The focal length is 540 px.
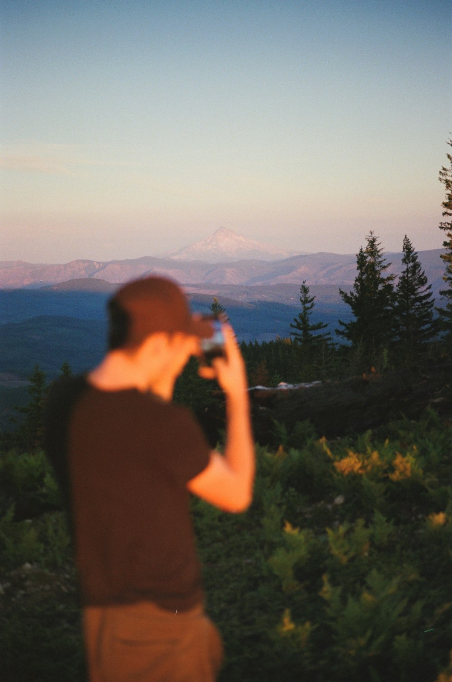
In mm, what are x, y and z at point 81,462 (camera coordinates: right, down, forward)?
(-480, 404, 1802)

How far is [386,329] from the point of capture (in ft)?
205

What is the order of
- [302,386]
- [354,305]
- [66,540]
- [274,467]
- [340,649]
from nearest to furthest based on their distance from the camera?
[340,649] < [66,540] < [274,467] < [302,386] < [354,305]

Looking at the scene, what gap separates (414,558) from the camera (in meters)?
4.98

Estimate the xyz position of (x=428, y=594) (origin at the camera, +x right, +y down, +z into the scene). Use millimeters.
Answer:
(1678, 2098, 4512)

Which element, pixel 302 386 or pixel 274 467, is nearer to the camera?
pixel 274 467

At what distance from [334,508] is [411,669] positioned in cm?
256

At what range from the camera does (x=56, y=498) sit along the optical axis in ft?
21.9

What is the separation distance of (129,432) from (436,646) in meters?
3.43

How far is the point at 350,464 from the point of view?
255 inches

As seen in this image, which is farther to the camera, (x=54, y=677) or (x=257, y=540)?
(x=257, y=540)

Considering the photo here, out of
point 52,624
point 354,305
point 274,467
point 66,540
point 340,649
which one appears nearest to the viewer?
point 340,649

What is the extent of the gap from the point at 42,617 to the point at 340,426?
5.50m

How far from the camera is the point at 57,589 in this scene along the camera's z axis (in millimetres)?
5062

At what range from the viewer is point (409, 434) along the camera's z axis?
7926 millimetres

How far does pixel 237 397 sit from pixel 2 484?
6225 millimetres

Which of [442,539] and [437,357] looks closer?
[442,539]

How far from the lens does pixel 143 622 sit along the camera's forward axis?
1.86m

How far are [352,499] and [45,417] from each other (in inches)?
202

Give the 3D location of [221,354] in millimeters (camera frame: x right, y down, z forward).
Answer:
(-19, 54, 2141)

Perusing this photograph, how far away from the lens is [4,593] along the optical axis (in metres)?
4.96

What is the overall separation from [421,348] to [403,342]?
4.40 meters

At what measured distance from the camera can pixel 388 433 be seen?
8734 mm
